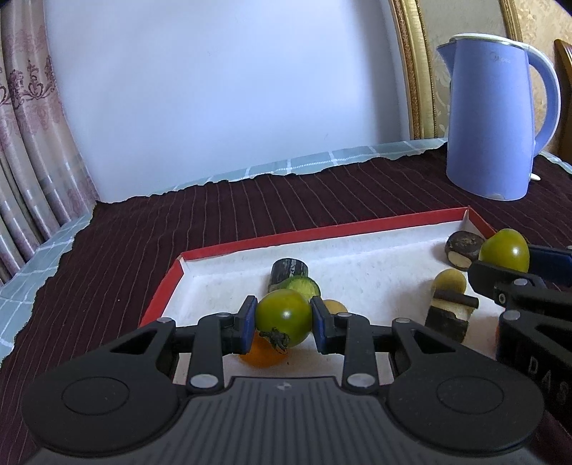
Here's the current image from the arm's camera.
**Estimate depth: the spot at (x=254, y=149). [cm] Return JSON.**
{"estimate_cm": 81.1}

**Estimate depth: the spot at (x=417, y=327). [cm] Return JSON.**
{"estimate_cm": 8.6}

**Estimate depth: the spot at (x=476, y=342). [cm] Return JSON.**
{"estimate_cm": 15.2}

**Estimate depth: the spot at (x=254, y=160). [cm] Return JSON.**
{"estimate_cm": 83.3}

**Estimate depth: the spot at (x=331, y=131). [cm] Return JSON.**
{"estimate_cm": 75.1}

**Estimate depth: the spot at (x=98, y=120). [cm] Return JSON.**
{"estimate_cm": 77.5}

